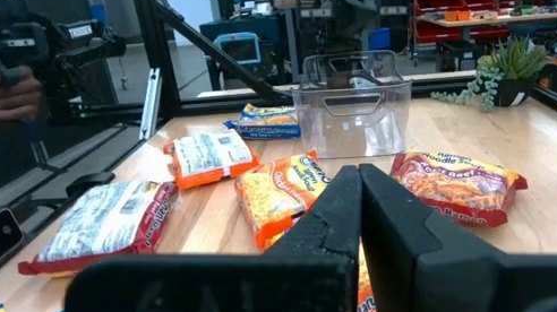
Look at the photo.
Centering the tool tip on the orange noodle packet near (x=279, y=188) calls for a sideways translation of 5.5 cm to the left.
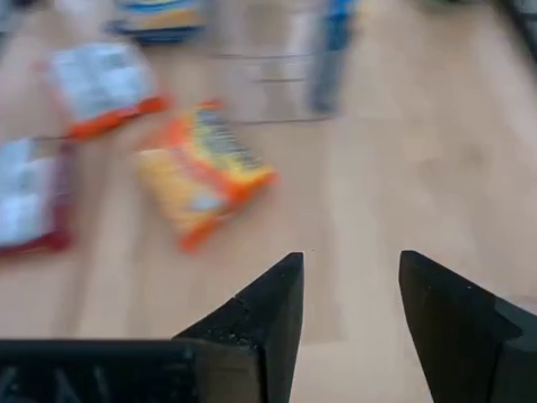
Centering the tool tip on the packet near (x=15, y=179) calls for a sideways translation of 29.9 cm to the left.
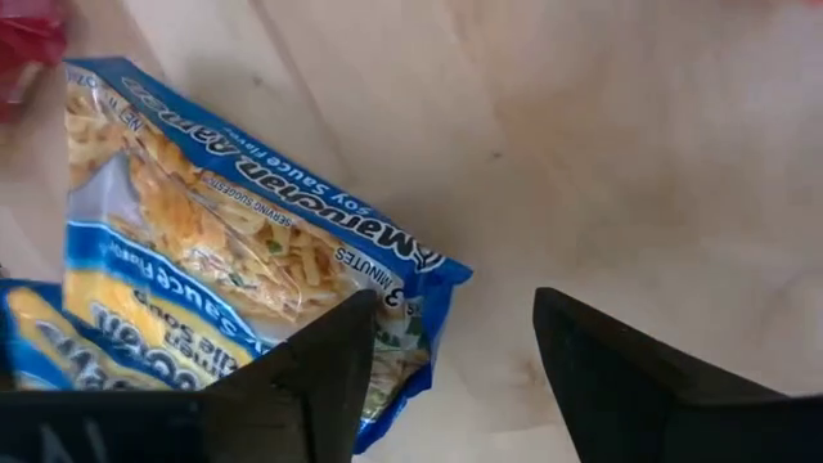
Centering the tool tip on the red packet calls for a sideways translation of 13.9 cm to the left.
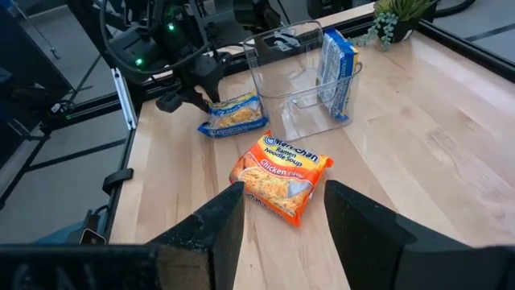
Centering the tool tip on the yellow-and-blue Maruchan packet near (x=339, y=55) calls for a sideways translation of 11.6 cm to the right.
